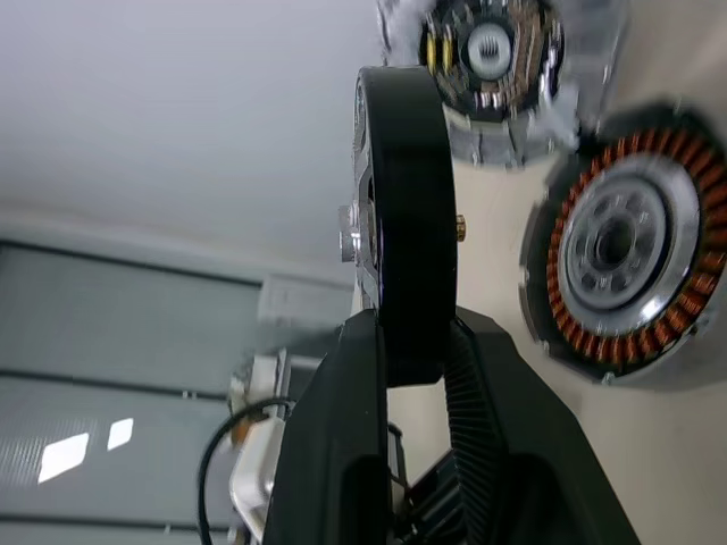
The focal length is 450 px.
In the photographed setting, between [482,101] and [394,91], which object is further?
[482,101]

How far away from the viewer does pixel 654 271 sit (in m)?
0.13

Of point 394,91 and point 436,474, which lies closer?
point 394,91

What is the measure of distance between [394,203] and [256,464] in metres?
0.15

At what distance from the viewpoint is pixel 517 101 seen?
17.1 centimetres

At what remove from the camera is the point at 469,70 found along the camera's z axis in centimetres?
17.3

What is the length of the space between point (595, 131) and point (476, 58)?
0.170 feet

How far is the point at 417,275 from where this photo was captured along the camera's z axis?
3.31 inches

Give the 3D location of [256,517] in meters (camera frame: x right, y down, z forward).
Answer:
(-0.043, 0.102, 0.185)

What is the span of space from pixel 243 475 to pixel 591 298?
0.15 meters

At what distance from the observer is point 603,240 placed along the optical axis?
153mm

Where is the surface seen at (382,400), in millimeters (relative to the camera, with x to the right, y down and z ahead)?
(3, 19, 66)

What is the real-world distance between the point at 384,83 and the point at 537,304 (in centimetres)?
12.1

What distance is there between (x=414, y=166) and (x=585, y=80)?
0.11 m

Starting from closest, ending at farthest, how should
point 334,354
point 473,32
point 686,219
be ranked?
point 334,354, point 686,219, point 473,32

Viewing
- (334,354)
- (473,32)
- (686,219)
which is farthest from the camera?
(473,32)

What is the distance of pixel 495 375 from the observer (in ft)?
0.23

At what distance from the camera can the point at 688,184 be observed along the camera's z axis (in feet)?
0.41

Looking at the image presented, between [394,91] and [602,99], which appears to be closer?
[394,91]

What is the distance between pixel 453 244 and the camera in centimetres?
8.4

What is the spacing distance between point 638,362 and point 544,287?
57 millimetres

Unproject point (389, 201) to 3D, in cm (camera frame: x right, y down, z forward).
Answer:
(0.6, -1.3, 8.3)

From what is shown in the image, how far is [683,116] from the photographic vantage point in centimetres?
12.8
